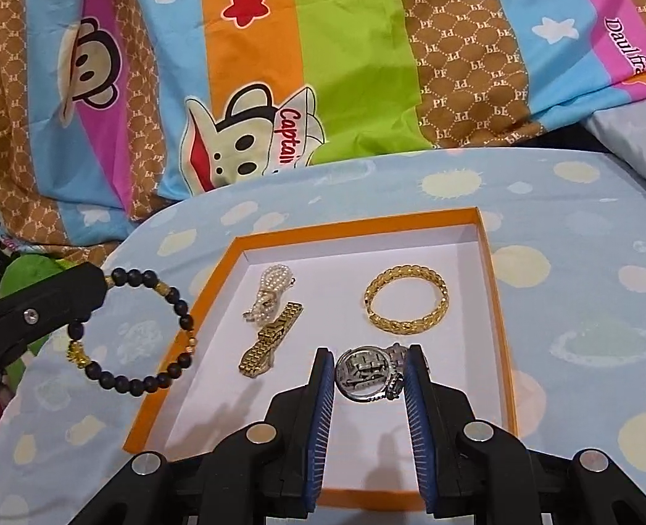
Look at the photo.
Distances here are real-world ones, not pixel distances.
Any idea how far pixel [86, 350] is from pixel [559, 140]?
Approx. 0.571 m.
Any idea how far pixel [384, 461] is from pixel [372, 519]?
Approx. 0.033 m.
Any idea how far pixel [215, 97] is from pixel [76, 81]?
Approx. 0.332 m.
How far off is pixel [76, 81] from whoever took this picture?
Approx. 0.536 m.
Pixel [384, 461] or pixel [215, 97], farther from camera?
Pixel [215, 97].
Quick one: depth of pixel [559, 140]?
Approx. 0.380 m.
